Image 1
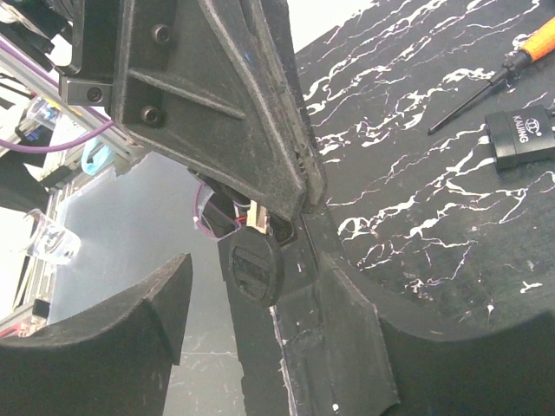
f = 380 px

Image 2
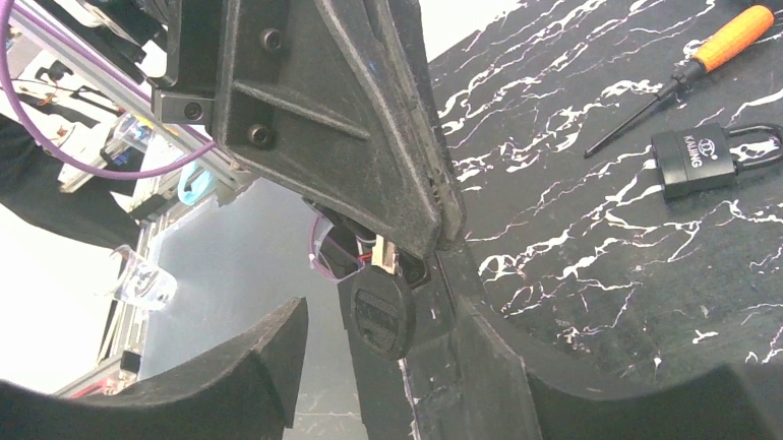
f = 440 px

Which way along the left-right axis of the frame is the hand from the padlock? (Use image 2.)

Left

